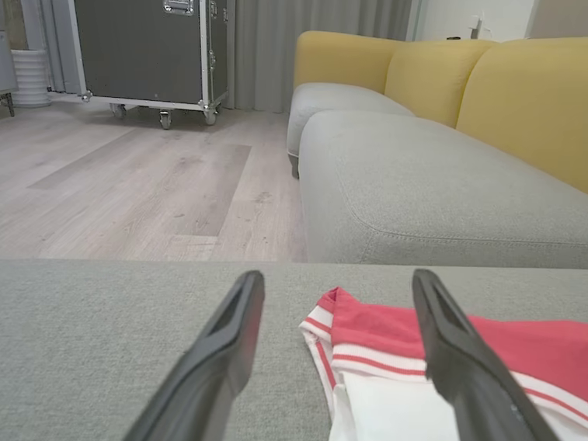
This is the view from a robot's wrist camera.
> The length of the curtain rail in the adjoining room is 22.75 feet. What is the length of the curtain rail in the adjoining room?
22.75 feet
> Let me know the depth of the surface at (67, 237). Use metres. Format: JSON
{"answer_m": 1.14}
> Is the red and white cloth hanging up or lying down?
The cloth is lying down on the grey surface.
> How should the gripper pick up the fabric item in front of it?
It should pinch a raised fold of the fabric gently between its fingers and lift slowly so that the fabric does not snag.
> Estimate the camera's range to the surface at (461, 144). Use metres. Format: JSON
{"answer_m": 0.99}
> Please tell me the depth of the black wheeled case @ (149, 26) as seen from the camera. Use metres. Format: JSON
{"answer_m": 2.26}
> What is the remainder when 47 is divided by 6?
The remainder is 5.
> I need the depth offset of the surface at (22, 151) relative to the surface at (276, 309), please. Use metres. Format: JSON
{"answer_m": 1.57}
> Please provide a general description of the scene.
The photo shows an indoor room with a pale wood-look floor and a sofa that has grey seats and a yellow back. Two dark gripper fingers reach over a grey surface in the foreground, where a red and white piece of fabric lies. A dark case on wheels stands in the background in front of grey curtains.
